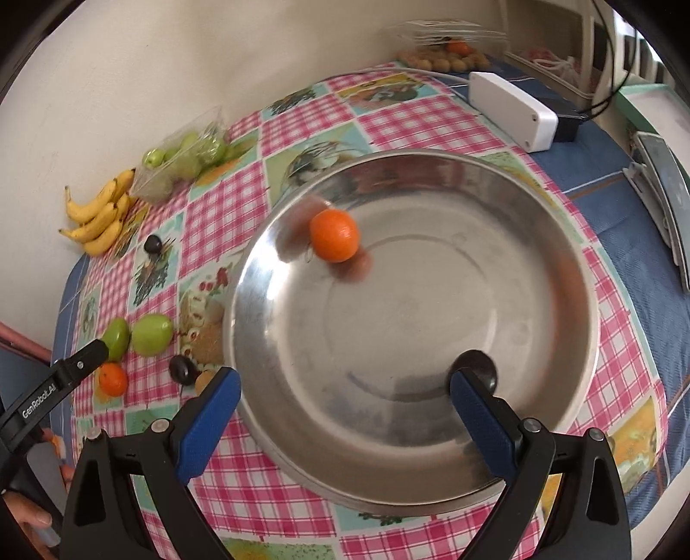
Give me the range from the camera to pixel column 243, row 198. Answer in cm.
Approximately 26.8 centimetres.
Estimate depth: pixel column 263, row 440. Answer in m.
Its depth is about 0.128 metres.
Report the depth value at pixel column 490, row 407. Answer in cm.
7.5 centimetres from the camera.
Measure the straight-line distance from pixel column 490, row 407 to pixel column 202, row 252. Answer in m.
That's roughly 0.287 metres.
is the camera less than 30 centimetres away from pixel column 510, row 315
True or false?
true
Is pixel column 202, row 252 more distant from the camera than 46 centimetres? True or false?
false
